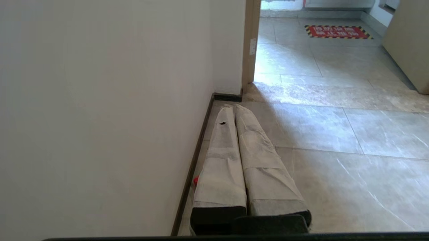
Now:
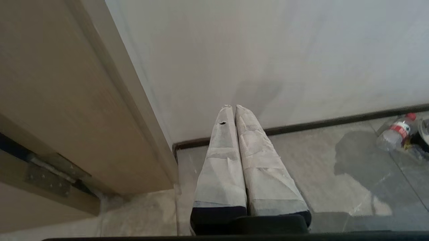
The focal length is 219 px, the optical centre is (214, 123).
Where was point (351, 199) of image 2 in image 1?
[354, 226]
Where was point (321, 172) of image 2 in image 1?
[320, 204]
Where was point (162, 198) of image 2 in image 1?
out of view
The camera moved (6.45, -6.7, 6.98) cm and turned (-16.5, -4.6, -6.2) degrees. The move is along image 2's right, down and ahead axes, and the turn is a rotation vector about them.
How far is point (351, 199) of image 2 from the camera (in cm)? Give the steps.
Match in image 1: (354, 226)
Lens distortion: small
Corrected for the turn = (354, 226) rotated by (16.5, 4.6, 6.2) degrees = (356, 174)
Disparity in y = 174 - 199 = -25 px
Pixels from centre = 174 - 123 = 51 px
Depth = (focal length · move down - pixels from centre · move ahead) / disparity = (219 · (-6.7) - 51 · 6.98) / (-25) = (-1467.3 - 355.98) / (-25) = -1823.28 / (-25) = 72.9 cm
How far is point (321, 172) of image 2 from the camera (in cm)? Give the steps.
Match in image 1: (320, 204)
Lens distortion: small
Corrected for the turn = (320, 204) rotated by (16.5, 4.6, 6.2) degrees = (328, 151)
Disparity in y = 151 - 172 = -21 px
Pixels from centre = 151 - 123 = 28 px
Depth = (focal length · move down - pixels from centre · move ahead) / disparity = (219 · (-6.7) - 28 · 6.98) / (-21) = (-1467.3 - 195.44) / (-21) = -1662.74 / (-21) = 79.2 cm
